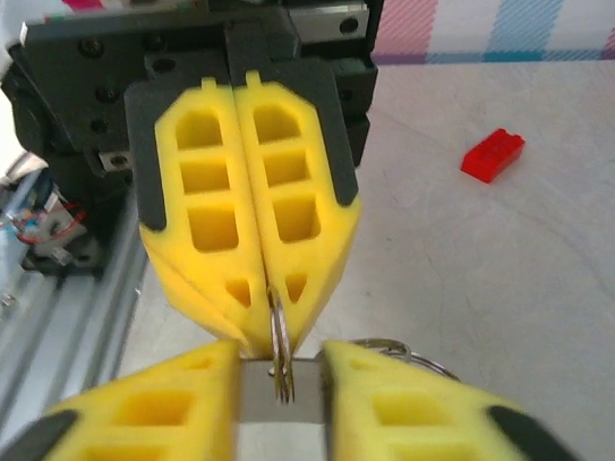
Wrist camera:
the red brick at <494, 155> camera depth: 42 centimeters
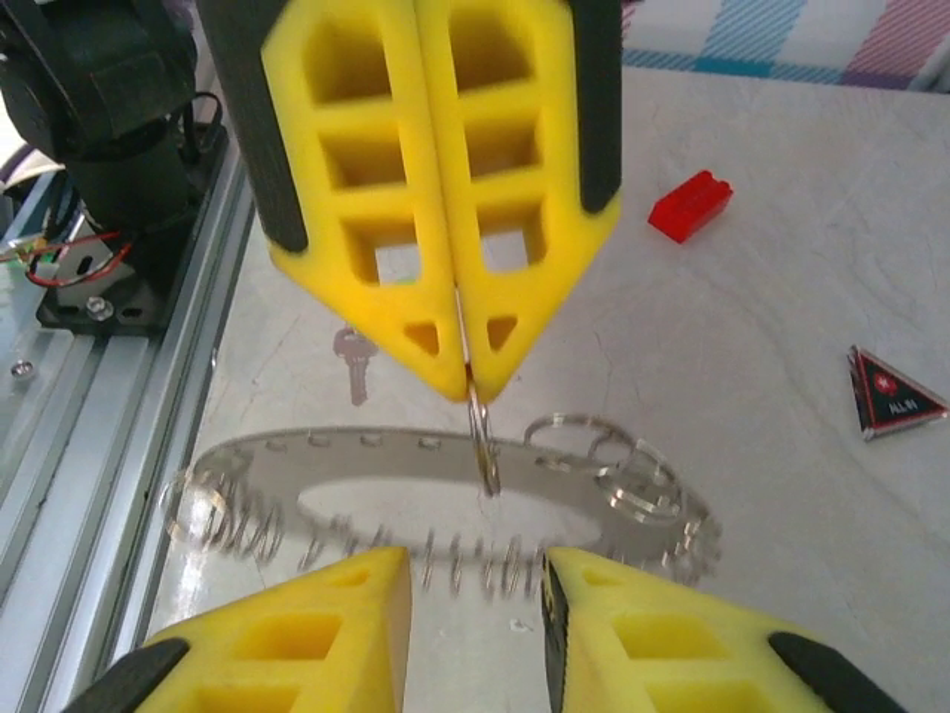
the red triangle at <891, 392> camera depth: 36 centimeters
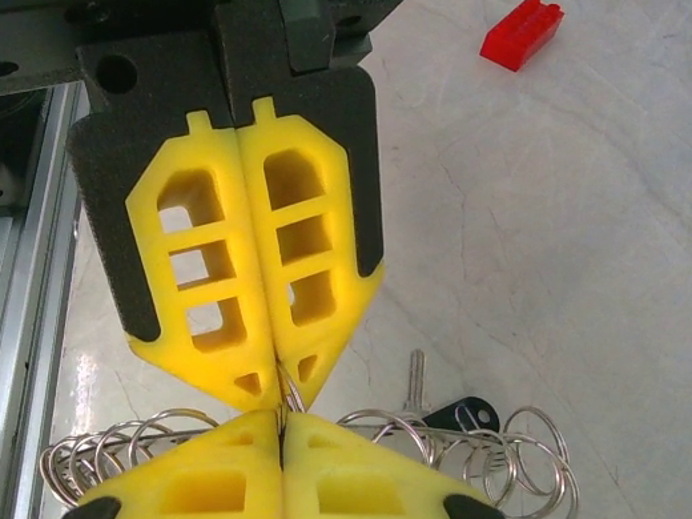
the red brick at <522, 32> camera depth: 38 centimeters
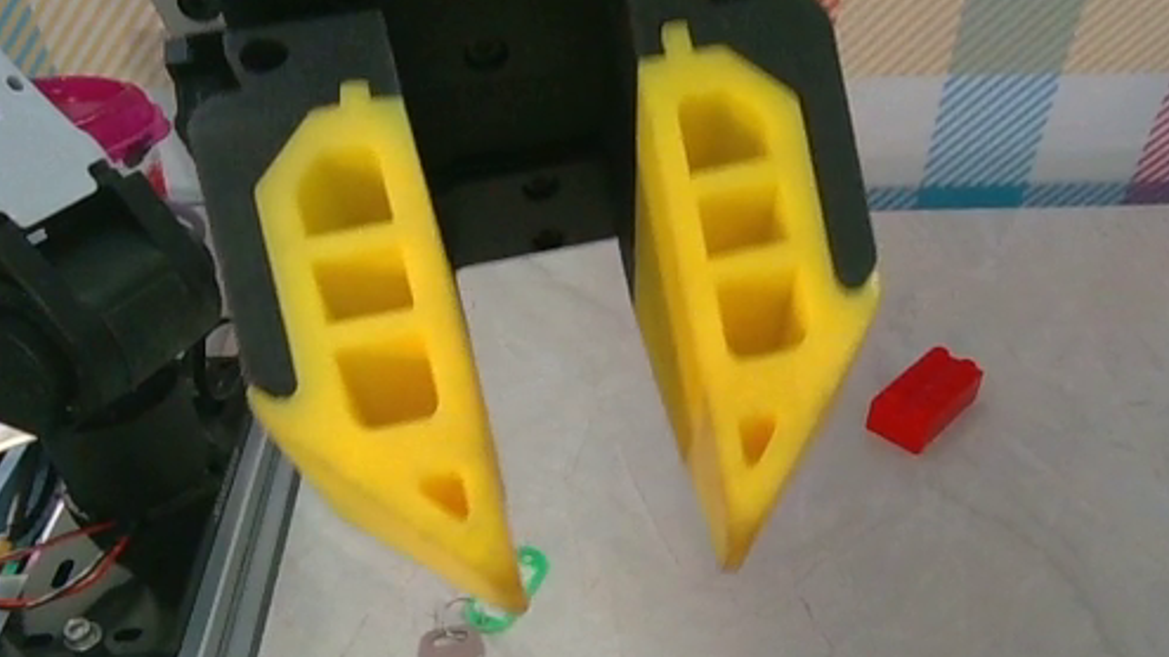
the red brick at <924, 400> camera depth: 47 centimeters
